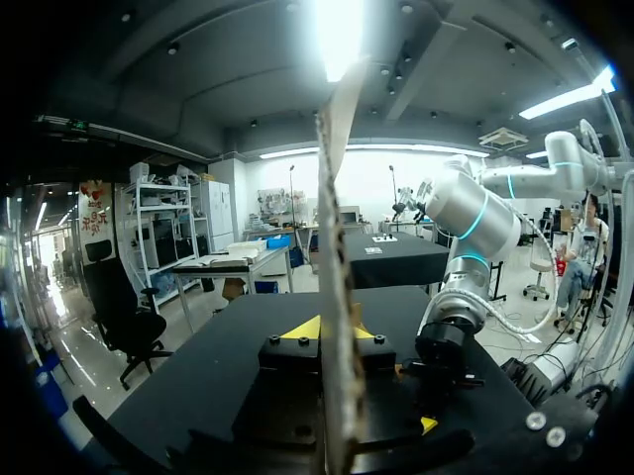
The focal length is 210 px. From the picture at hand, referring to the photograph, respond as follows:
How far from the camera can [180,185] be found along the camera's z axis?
2.676m

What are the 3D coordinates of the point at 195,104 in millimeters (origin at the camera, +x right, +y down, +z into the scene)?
(-2424, -2608, 2630)

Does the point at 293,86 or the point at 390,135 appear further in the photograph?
the point at 390,135

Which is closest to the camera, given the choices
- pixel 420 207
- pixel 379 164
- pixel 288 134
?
pixel 420 207

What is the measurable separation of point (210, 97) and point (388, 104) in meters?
3.329

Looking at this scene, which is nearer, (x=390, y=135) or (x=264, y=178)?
(x=390, y=135)

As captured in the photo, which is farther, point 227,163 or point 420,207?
point 227,163

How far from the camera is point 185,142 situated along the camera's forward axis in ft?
9.486

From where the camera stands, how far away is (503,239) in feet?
0.837

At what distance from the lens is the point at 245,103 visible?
313.2 centimetres

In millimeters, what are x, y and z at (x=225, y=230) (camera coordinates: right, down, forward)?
(-2059, -301, 3899)

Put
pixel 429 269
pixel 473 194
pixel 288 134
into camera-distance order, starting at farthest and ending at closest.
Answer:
pixel 288 134 > pixel 429 269 > pixel 473 194

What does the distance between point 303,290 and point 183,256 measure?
1.989 metres

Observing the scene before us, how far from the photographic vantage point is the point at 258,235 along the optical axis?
4479 mm

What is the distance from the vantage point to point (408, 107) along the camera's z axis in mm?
3610

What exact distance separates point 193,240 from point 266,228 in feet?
5.916

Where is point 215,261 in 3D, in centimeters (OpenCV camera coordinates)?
(-79.5, 12.2, 134.4)

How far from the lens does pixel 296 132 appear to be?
413.3 cm

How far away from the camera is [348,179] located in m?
4.611

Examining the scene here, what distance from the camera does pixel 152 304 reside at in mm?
1168

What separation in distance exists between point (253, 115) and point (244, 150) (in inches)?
35.59

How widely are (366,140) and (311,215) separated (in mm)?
2125

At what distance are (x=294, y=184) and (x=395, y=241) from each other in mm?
3631
